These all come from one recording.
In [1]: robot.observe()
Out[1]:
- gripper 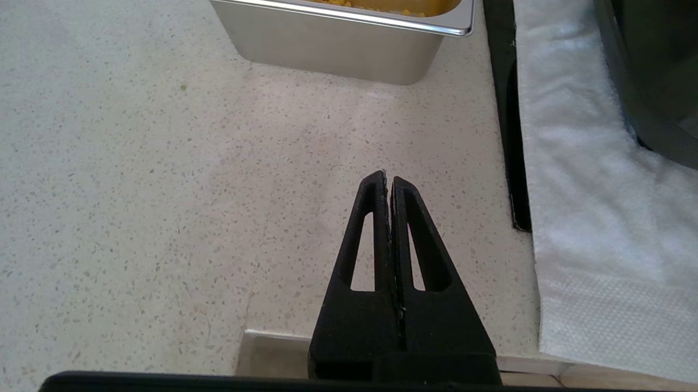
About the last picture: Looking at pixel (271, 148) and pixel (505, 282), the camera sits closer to pixel (505, 282).
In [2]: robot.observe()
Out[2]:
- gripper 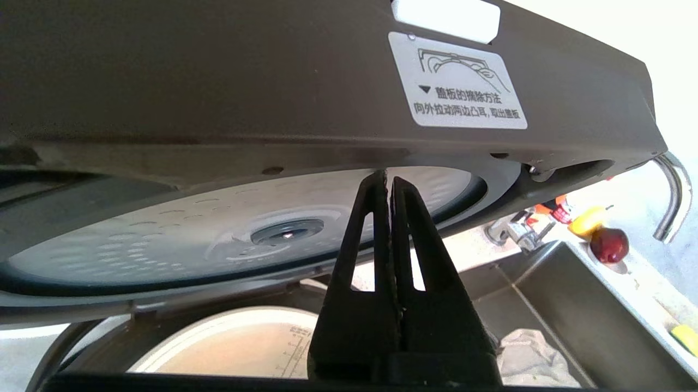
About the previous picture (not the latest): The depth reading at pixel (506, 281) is twenty-seven centimetres.
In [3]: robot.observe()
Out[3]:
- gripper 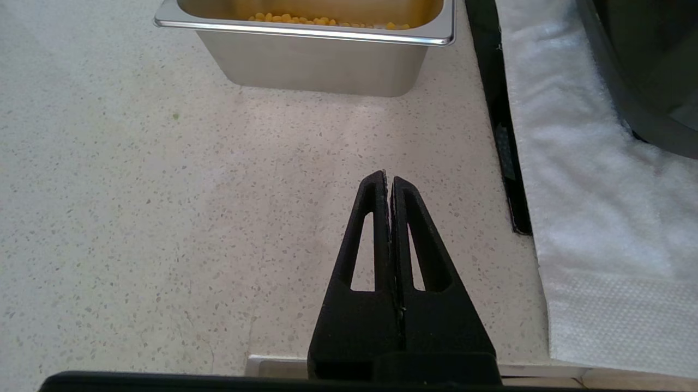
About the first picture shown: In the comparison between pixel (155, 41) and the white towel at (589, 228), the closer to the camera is the white towel at (589, 228).
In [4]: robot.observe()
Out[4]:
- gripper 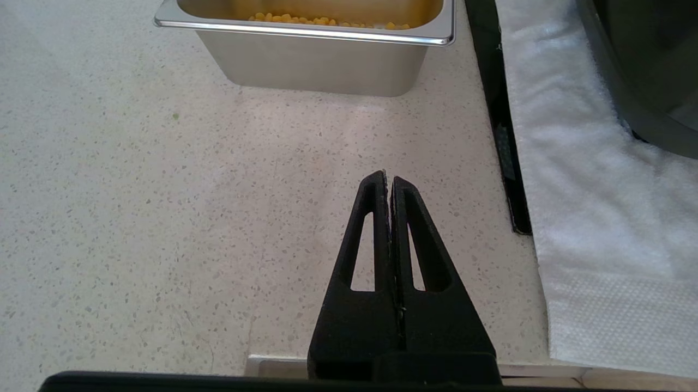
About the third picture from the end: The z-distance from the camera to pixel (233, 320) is thirty centimetres.
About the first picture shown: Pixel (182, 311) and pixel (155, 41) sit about twenty-nine centimetres from each other.
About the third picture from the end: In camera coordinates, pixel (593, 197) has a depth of eighty-nine centimetres.
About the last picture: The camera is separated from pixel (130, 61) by forty centimetres.
